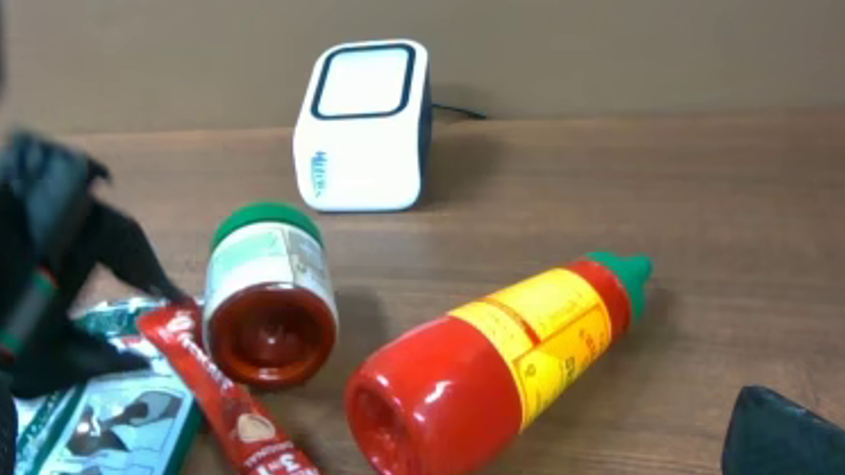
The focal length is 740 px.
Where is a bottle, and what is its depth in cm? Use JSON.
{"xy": [455, 387], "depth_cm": 27.7}
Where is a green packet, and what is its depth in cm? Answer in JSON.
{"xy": [107, 432], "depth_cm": 33.9}
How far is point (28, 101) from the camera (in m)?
0.757
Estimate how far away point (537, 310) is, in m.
0.318
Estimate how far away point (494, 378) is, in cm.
28.5
